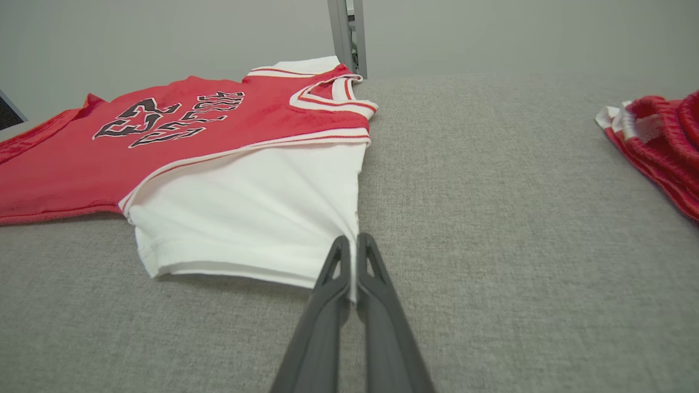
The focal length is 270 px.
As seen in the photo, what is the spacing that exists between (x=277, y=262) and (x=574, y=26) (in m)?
0.71

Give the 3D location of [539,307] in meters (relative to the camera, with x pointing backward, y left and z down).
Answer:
(-0.113, -0.082, 0.047)

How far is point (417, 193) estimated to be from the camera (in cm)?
17.2

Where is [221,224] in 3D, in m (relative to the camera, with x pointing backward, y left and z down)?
(-0.151, 0.071, 0.016)

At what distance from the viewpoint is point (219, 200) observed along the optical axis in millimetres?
160

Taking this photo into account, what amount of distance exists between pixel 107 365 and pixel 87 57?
2.927 ft

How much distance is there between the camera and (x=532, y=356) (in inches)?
3.91

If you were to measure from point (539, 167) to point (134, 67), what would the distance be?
88.3 cm

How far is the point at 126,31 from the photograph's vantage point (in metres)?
0.64

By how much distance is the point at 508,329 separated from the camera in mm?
108

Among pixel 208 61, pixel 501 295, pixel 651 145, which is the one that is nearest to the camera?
pixel 501 295

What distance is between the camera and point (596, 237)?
0.14m

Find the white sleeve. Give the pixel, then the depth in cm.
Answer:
(261, 214), 15.1 cm

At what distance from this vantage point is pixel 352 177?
0.17 m

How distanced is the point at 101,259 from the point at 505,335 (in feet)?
0.75

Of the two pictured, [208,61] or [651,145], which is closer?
[651,145]

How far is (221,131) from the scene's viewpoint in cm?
22.5

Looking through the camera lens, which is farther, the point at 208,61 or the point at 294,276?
the point at 208,61
